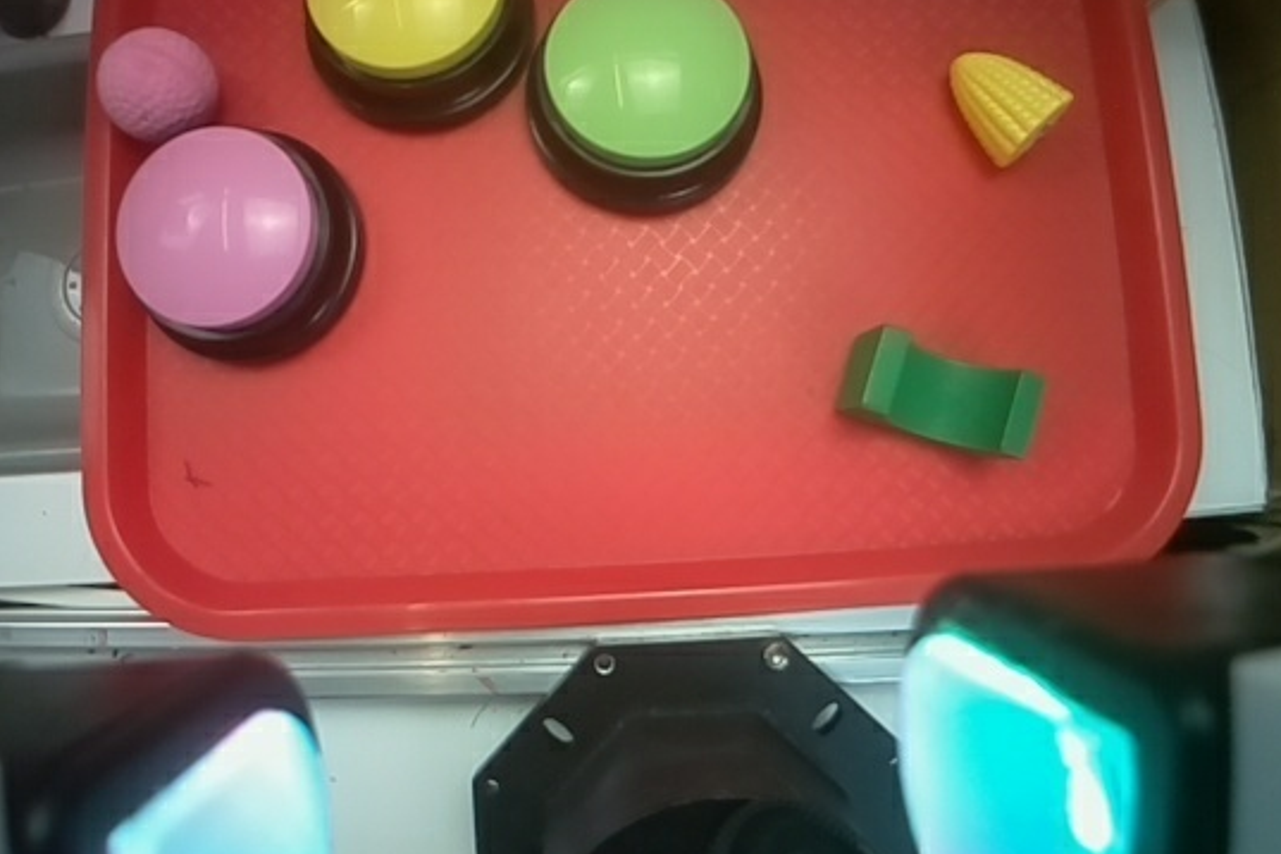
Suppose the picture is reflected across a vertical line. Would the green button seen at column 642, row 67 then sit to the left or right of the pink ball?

left

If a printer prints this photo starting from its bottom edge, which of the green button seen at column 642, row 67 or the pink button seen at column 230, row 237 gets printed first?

the pink button

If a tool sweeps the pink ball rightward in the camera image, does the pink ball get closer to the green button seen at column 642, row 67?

yes

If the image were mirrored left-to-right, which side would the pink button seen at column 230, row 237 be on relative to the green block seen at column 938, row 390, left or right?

right

